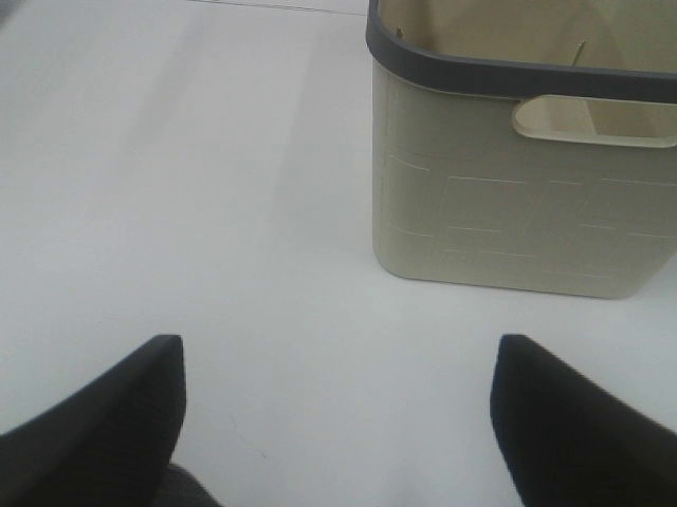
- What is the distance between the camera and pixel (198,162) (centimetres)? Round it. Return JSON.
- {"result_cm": 49}
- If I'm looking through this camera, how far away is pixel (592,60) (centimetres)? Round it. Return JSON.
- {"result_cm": 48}
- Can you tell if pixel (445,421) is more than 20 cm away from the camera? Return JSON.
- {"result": true}
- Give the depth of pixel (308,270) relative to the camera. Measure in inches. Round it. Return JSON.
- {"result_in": 16}
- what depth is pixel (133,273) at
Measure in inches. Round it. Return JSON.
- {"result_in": 16}
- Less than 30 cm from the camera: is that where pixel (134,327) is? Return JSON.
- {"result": false}
